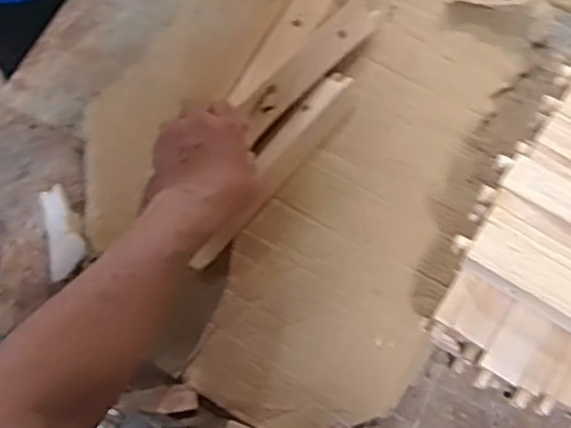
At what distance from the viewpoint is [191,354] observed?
0.695m

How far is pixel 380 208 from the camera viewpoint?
0.717 m

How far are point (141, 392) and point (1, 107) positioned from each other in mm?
388

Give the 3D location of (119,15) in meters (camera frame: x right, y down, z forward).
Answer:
(-0.193, -0.236, 0.832)

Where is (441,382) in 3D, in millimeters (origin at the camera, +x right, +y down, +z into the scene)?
(155, 167, 658)

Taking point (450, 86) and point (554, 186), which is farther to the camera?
point (450, 86)

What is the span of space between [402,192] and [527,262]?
213mm

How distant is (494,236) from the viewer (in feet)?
1.755

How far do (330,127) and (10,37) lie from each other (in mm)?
507

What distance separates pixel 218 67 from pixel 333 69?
0.128m

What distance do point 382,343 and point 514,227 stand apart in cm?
20.2

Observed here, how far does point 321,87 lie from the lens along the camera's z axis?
2.419ft

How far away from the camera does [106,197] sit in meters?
0.748

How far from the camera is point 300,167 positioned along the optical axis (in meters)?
0.736

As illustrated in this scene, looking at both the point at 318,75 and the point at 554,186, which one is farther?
the point at 318,75

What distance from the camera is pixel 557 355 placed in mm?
536

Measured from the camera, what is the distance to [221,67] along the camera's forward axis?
761 millimetres

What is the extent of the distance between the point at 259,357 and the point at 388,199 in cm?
21.1

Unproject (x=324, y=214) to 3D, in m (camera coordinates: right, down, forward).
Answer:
(0.044, 0.000, 0.725)

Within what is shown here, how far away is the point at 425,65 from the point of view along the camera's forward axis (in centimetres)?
74.3

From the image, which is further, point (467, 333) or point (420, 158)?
point (420, 158)
